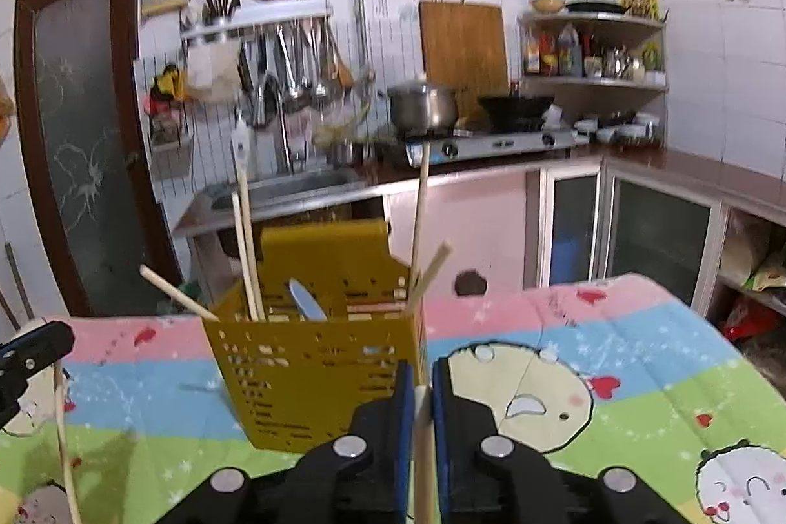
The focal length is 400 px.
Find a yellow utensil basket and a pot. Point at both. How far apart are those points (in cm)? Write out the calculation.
Yellow utensil basket: at (295, 376), depth ≈ 25.7 cm
Pot: at (424, 108), depth ≈ 127.1 cm
Offset in the image plane ≈ 61.3 cm
Depth offset = 127.1 - 25.7 = 101.4 cm
Distance = sqrt(offset in the image plane^2 + depth offset^2) = sqrt(61.3^2 + 101.4^2) = 118.5 cm
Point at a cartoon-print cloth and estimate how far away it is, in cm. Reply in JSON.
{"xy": [596, 373], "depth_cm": 33.3}
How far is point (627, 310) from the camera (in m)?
0.410
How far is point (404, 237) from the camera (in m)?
1.230
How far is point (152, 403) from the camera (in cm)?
33.0
